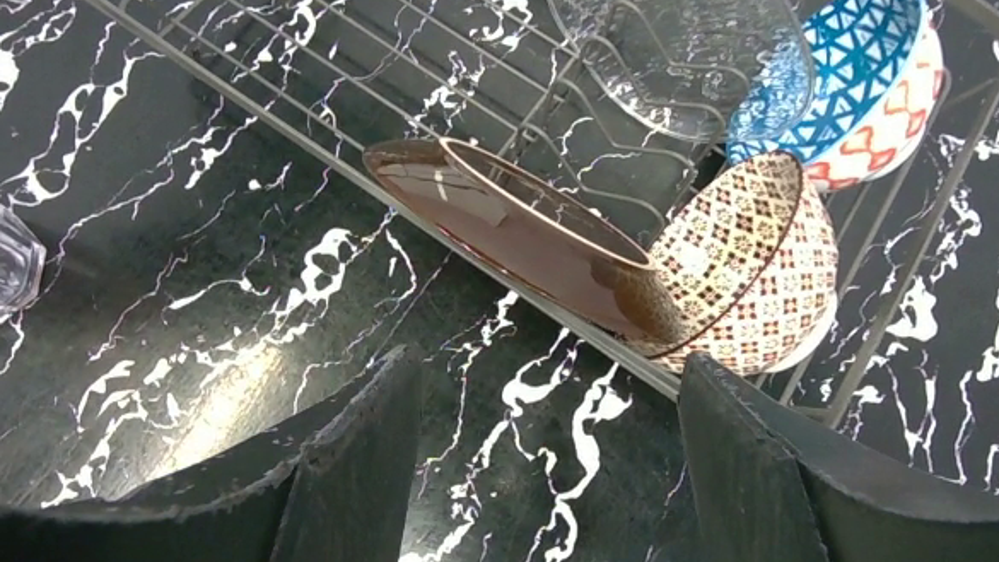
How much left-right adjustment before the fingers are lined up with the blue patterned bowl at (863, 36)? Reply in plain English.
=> Around 168 millimeters right.
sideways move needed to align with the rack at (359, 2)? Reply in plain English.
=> Best guess: 117 millimeters left.
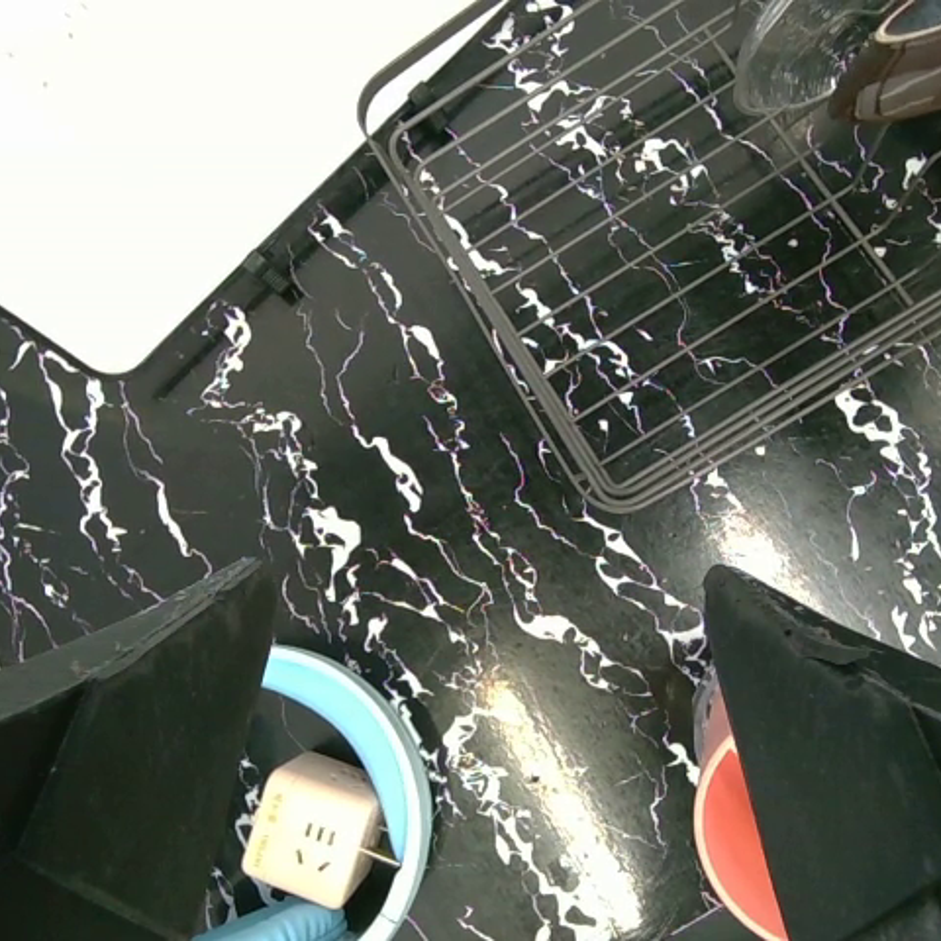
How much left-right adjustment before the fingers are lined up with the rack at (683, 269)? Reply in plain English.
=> Around 109 millimeters right.
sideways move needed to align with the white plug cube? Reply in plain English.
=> Best guess: 93 millimeters left.
